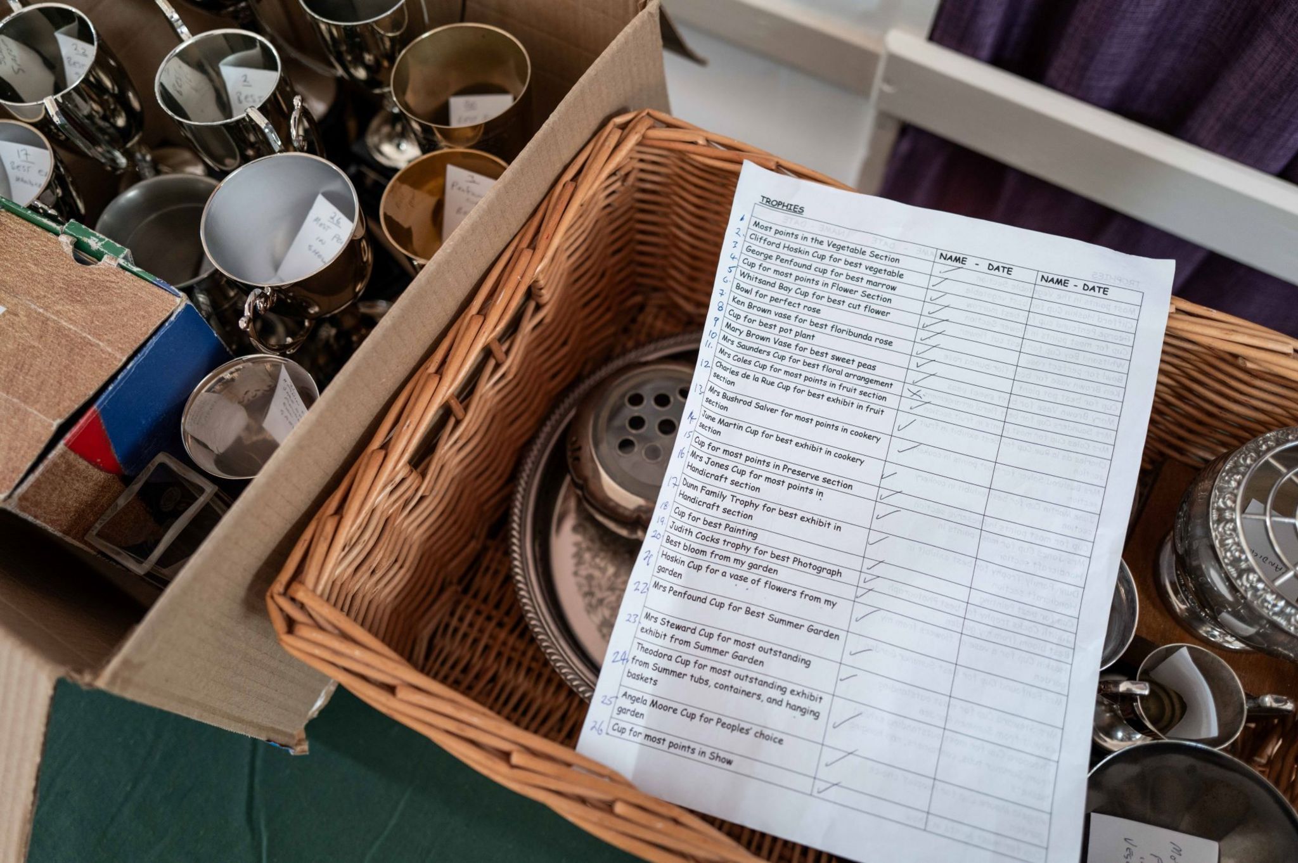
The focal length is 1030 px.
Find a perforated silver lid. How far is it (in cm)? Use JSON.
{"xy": [627, 443], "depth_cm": 59.5}
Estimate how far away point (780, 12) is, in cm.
79.0
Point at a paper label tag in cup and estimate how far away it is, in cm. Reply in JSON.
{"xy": [1191, 694], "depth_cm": 51.9}
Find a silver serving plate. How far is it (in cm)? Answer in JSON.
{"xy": [574, 537], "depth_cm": 62.4}
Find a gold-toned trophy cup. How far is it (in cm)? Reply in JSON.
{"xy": [465, 78], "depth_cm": 66.2}
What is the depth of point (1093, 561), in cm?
49.5
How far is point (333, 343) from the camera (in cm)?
65.7
